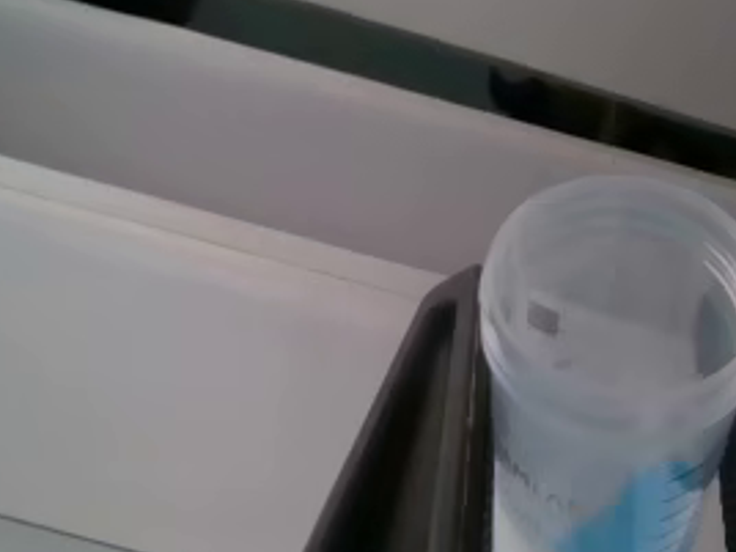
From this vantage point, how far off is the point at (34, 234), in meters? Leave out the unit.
0.89

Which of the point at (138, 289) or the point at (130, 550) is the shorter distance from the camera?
point at (138, 289)

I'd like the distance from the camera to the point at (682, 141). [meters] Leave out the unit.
1.44

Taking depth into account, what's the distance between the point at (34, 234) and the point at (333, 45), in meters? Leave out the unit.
0.73

